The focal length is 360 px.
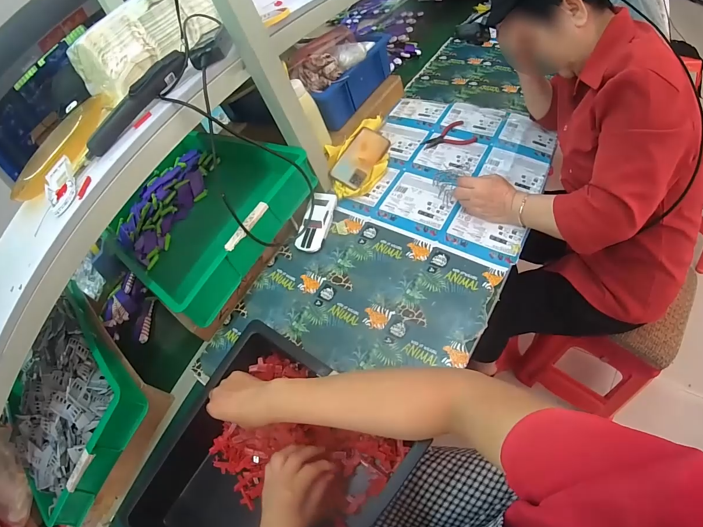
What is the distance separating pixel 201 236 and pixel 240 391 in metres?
0.404

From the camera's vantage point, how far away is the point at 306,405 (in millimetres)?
387

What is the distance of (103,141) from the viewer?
41.7cm

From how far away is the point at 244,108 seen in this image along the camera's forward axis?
2.806 feet

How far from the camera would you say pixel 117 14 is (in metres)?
0.422

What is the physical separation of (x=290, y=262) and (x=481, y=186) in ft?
1.221

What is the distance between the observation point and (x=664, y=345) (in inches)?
20.68

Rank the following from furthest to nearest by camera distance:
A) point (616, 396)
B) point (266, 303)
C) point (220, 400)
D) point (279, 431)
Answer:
point (616, 396), point (266, 303), point (279, 431), point (220, 400)

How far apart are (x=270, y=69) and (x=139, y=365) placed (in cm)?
70.5

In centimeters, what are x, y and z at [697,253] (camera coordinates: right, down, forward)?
(133.5, -2.8, 90.3)

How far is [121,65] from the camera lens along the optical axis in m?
0.463

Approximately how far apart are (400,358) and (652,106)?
19.83 inches

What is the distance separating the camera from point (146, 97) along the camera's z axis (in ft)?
1.447

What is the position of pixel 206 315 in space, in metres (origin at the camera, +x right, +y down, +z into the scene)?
(-0.247, 0.088, 0.574)

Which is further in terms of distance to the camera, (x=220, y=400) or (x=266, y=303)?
(x=266, y=303)

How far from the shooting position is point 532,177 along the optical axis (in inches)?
24.81

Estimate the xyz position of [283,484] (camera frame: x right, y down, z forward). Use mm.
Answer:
(-80, 254, 353)

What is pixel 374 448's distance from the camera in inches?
17.54

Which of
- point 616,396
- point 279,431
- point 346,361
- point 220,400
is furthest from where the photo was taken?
point 616,396

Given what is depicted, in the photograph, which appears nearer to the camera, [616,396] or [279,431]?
[279,431]

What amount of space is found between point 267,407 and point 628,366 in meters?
0.763

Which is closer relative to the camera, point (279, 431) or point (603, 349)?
point (279, 431)

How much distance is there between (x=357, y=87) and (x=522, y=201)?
1.480ft
